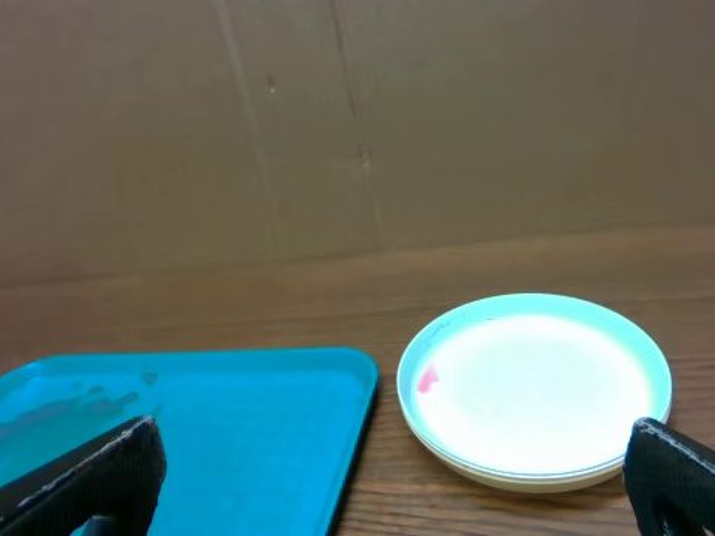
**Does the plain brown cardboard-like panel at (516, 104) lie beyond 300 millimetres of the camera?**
Yep.

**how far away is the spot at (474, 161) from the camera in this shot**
567 millimetres.

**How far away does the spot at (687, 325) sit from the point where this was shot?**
374 millimetres.

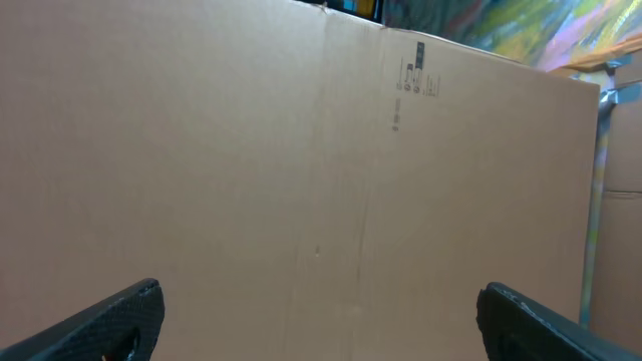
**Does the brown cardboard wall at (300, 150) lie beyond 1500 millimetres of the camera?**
Nope.

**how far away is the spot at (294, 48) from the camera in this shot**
676 millimetres.

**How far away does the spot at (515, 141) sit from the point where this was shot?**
822 millimetres.

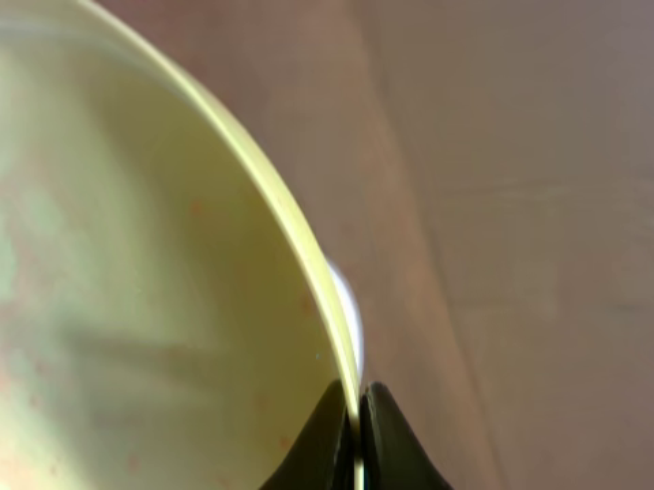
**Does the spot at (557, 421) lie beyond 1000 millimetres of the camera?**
Nope.

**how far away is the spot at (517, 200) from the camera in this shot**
440 millimetres.

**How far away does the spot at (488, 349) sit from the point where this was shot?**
558 millimetres.

